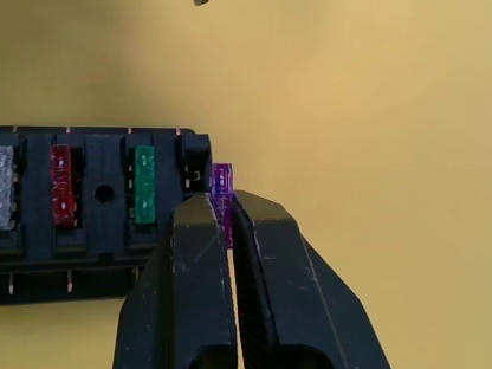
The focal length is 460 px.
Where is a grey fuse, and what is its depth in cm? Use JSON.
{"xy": [0, 188], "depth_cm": 12.4}
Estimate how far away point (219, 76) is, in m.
0.166
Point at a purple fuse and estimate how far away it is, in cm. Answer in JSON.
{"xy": [222, 199], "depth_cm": 10.0}
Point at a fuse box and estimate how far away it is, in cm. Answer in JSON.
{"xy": [94, 206], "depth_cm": 13.3}
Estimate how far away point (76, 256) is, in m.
0.129
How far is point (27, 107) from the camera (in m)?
0.148
